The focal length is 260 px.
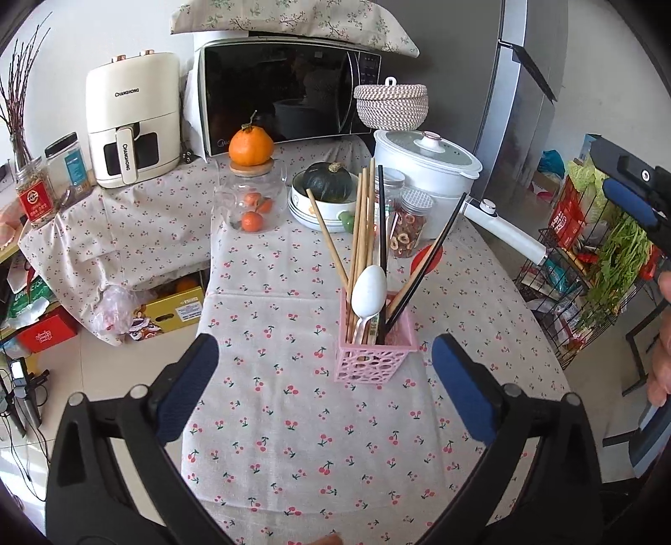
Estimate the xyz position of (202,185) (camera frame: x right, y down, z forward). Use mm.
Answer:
(-283, -184, 537)

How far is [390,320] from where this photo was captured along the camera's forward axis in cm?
27.0

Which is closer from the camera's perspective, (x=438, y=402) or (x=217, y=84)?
(x=438, y=402)

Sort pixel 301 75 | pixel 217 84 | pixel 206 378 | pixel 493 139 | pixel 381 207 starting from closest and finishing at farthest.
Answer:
1. pixel 206 378
2. pixel 381 207
3. pixel 217 84
4. pixel 301 75
5. pixel 493 139

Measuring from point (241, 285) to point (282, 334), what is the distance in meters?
0.108

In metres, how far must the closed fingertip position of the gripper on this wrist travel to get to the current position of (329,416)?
0.196

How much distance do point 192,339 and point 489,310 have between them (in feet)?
2.374

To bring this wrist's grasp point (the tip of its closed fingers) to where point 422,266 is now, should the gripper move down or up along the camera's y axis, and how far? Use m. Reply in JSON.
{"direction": "up", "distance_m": 0.032}

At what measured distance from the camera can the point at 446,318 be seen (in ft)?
1.242

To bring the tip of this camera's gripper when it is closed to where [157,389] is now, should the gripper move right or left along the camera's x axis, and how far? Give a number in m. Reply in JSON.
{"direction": "left", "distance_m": 0.055}

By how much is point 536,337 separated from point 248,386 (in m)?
0.488

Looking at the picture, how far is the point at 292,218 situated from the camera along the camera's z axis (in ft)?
1.737

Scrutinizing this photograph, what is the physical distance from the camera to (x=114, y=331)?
1.446 ft

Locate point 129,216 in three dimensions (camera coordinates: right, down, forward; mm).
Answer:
(-436, -106, 452)

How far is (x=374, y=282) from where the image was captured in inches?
8.67

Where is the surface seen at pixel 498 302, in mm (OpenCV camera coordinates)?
(332, 74, 405)

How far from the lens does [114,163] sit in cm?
37.6

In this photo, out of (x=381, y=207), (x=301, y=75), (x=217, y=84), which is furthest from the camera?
(x=301, y=75)

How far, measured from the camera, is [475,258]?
0.493 metres

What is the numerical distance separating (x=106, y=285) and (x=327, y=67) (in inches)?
28.87

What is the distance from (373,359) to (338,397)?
3.02 inches

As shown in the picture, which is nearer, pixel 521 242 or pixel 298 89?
pixel 521 242

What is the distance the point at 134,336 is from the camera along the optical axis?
1.876ft

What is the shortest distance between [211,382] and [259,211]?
1.170ft

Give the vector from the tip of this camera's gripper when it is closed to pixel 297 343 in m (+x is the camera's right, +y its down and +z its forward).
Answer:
(-0.035, 0.072, 0.202)

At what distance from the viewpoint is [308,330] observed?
349mm
